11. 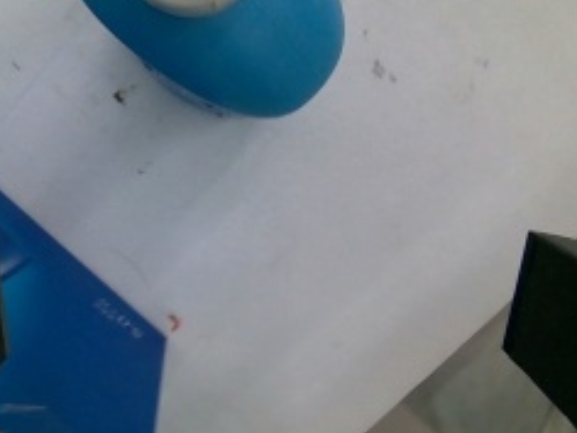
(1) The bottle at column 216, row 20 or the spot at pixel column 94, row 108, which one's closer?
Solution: The bottle at column 216, row 20
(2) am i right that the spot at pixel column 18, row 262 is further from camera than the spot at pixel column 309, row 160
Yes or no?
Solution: No
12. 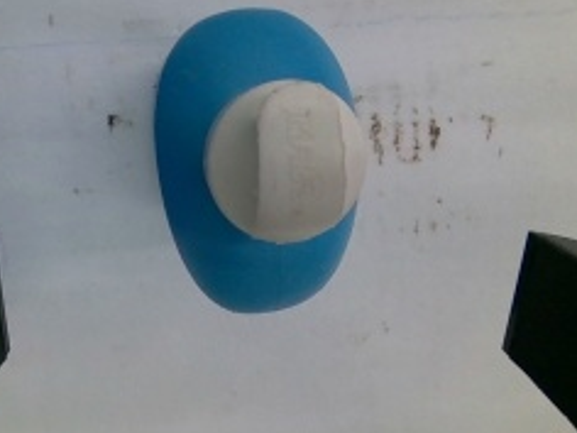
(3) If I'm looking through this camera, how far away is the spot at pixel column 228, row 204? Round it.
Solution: 11 centimeters
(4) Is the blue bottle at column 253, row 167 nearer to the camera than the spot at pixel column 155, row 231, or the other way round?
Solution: The blue bottle at column 253, row 167
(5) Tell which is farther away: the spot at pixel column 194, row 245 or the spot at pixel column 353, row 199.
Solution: The spot at pixel column 194, row 245
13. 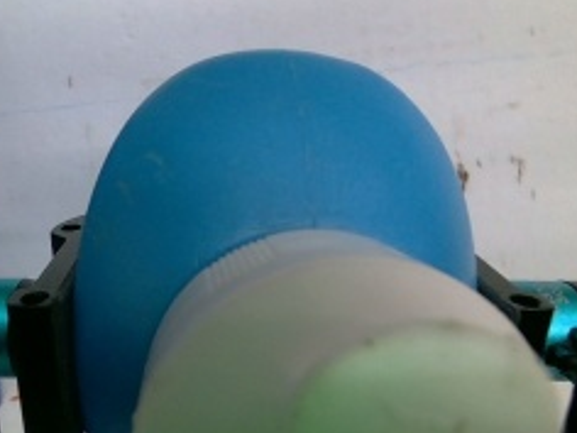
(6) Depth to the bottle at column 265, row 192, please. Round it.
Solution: 8 centimeters
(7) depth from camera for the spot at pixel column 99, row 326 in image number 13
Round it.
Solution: 8 centimeters
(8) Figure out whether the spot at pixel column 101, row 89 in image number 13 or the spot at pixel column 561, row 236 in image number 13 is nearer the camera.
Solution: The spot at pixel column 101, row 89 in image number 13
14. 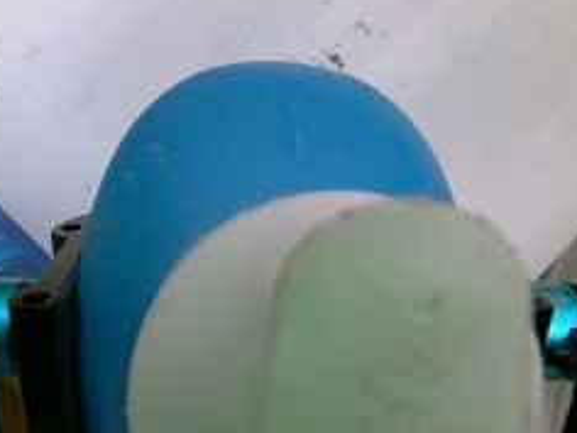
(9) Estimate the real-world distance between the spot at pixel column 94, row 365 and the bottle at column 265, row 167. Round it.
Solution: 4 centimeters
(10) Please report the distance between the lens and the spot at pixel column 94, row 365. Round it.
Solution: 8 centimeters
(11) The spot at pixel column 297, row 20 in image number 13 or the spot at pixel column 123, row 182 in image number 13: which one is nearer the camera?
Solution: The spot at pixel column 123, row 182 in image number 13
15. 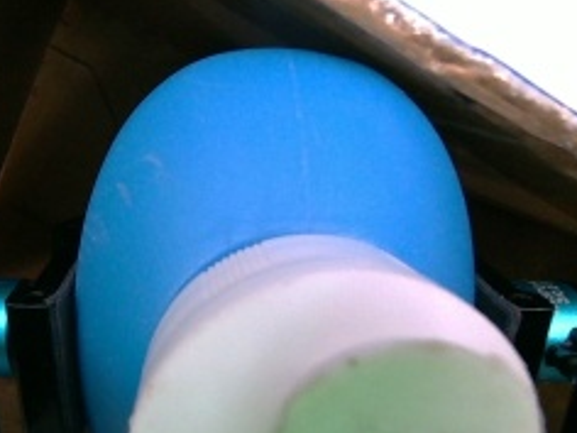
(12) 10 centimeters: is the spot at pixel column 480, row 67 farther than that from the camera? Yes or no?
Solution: No
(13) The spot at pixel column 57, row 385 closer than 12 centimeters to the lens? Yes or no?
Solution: Yes
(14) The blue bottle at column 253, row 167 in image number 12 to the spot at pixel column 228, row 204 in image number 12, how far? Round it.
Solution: 1 centimeter
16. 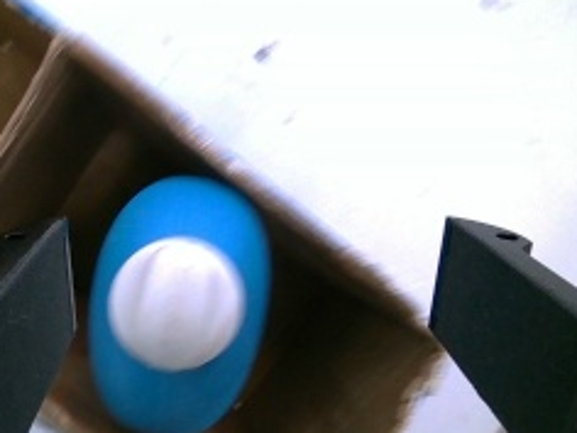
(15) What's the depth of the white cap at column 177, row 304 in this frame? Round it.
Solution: 12 centimeters
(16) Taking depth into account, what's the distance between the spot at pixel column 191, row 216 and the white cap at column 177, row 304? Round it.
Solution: 3 centimeters
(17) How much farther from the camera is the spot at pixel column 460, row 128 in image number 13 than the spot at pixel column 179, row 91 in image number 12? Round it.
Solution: 18 centimeters
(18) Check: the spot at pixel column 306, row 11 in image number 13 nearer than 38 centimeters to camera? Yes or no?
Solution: Yes
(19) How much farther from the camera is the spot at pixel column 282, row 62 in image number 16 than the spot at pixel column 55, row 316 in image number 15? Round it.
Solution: 25 centimeters
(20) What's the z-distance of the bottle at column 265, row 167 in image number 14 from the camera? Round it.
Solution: 8 centimeters
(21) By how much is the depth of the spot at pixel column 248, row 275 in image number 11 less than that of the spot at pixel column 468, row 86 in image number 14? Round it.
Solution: 13 centimeters
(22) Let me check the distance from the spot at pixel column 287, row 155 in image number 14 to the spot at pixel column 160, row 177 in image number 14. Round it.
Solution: 2 centimeters
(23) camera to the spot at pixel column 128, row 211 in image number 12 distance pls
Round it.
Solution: 28 centimeters
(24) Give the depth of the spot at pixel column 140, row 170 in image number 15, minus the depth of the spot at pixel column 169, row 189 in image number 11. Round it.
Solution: -22 centimeters
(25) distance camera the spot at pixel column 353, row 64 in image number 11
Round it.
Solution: 30 centimeters
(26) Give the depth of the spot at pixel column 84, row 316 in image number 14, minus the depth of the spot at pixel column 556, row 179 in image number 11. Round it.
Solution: -26 centimeters
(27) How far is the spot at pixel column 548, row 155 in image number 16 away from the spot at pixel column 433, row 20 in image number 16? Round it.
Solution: 11 centimeters
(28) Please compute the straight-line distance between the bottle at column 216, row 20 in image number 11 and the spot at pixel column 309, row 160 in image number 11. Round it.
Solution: 19 centimeters
